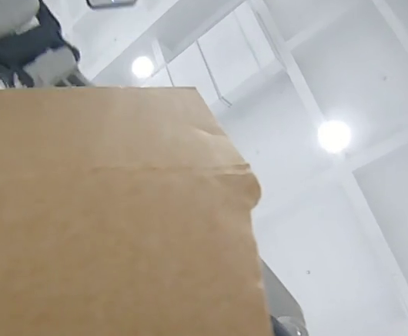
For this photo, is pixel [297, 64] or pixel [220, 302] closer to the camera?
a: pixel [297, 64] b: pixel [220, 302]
b
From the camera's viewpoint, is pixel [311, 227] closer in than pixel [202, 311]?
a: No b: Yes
a
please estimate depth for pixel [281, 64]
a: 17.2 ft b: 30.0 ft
a
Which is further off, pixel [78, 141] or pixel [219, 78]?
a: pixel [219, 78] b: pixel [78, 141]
a
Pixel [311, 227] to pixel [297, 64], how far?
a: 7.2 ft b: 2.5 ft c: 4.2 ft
a
